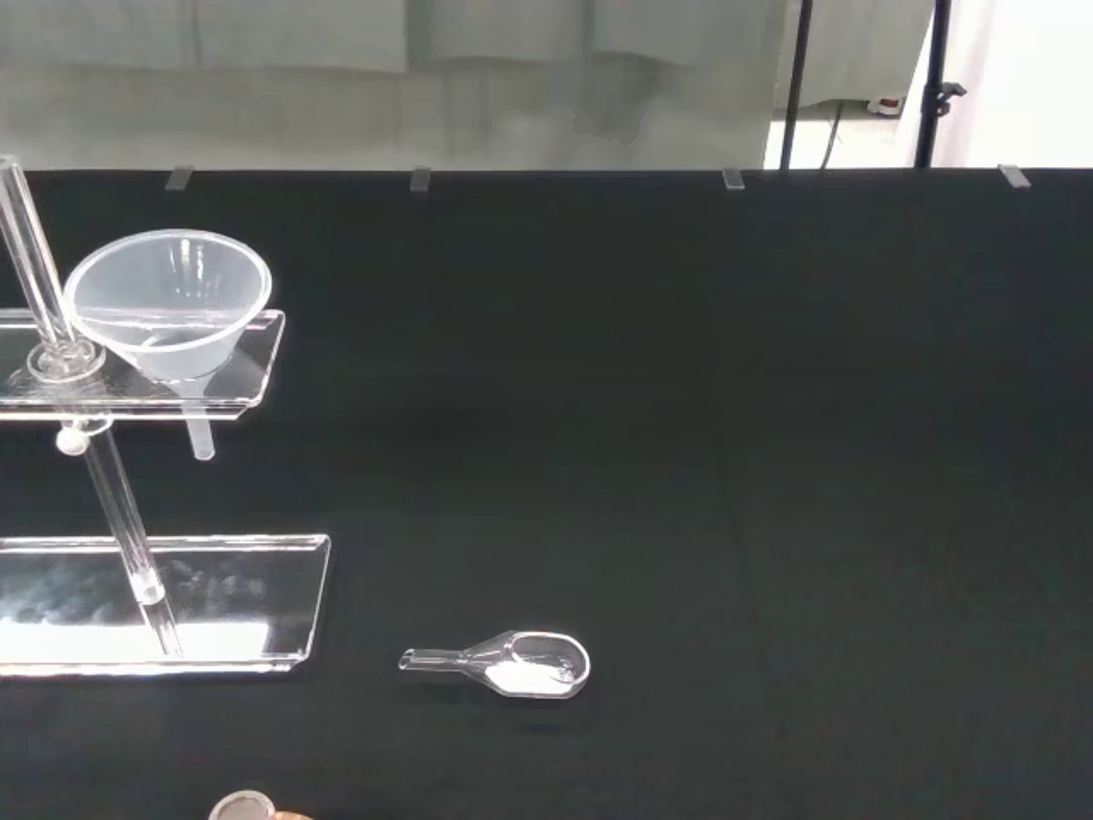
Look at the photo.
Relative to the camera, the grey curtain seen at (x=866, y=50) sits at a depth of one thousand three hundred forty-four millimetres.
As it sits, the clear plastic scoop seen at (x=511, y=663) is fifteen millimetres tall.
